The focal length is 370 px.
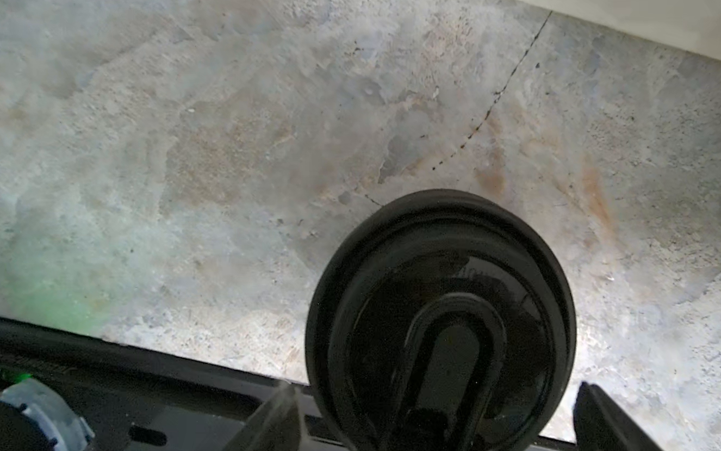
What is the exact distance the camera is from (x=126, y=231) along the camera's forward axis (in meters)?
0.174

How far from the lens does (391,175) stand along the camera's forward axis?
5.78 inches

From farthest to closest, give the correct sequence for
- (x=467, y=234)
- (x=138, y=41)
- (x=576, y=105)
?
(x=138, y=41) > (x=576, y=105) > (x=467, y=234)

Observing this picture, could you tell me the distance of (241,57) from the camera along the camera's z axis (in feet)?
0.497

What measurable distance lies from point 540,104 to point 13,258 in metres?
0.225

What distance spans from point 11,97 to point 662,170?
0.858 ft

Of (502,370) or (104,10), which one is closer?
(502,370)

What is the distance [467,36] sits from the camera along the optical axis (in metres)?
0.132

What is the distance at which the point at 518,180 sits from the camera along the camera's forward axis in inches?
5.38

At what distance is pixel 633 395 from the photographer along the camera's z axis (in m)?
0.141

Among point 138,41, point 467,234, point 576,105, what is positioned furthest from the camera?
point 138,41

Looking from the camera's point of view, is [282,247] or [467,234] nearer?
[467,234]

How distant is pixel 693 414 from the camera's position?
13.7 cm

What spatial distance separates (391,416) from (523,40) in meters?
0.130

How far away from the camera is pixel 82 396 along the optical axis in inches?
6.91

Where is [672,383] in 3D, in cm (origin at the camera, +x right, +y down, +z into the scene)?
(13.1, 6.2, 13.7)

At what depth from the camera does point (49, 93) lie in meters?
0.170

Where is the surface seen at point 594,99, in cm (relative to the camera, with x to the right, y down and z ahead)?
(9.1, -4.5, 12.5)

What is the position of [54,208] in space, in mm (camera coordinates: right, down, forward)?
(-122, -8, 178)

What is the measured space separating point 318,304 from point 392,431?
0.042 m

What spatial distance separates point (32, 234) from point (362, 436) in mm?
160

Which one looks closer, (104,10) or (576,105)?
(576,105)

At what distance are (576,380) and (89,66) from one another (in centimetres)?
23.1
